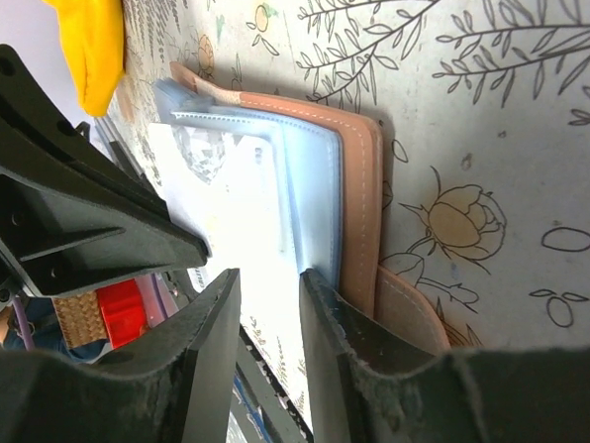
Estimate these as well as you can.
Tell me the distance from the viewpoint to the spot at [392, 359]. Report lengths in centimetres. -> 7.3 centimetres
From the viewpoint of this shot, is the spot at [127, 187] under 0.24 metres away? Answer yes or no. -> Yes
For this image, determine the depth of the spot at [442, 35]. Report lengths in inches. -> 3.2 inches
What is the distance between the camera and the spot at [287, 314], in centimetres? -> 18.6 centimetres
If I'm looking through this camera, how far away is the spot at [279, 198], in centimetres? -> 14.2 centimetres
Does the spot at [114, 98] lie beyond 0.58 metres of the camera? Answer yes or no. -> No
